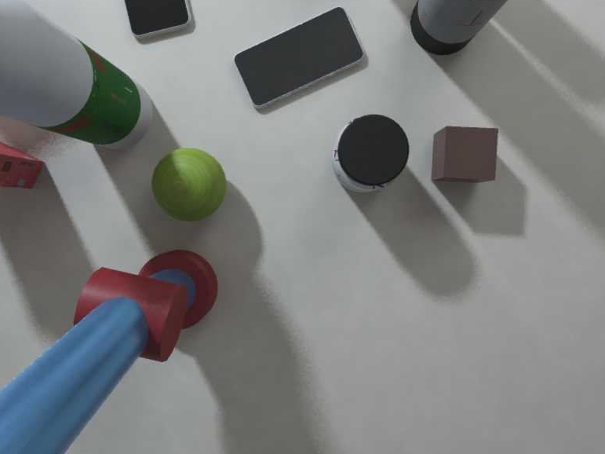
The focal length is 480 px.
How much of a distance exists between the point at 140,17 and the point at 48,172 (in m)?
0.215

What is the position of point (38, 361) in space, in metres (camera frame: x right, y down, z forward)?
(-0.167, 0.085, 0.303)

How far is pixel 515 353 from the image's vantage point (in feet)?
1.876

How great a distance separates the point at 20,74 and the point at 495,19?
497 mm

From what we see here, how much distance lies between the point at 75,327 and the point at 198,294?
201mm

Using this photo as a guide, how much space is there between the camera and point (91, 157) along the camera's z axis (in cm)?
57.6

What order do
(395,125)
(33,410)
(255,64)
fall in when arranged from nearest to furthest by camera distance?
(33,410)
(395,125)
(255,64)

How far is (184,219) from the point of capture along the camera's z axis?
0.525 meters

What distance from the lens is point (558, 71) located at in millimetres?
559

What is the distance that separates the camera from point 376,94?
0.565 metres

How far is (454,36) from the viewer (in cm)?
50.1

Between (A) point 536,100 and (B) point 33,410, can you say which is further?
(A) point 536,100

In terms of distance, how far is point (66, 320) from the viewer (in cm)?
58.4

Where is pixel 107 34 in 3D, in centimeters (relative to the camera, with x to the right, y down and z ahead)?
(-23.2, -22.9, 57.0)

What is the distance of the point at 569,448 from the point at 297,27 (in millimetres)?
591

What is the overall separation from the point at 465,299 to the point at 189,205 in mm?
337

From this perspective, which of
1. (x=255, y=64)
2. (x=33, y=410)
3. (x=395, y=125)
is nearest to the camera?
(x=33, y=410)

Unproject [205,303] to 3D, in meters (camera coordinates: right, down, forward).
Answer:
(-0.109, 0.087, 0.543)

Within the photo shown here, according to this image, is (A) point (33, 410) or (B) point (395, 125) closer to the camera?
(A) point (33, 410)

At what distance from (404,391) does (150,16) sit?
1.759ft

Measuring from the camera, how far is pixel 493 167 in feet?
1.676

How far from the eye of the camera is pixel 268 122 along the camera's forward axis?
22.42 inches
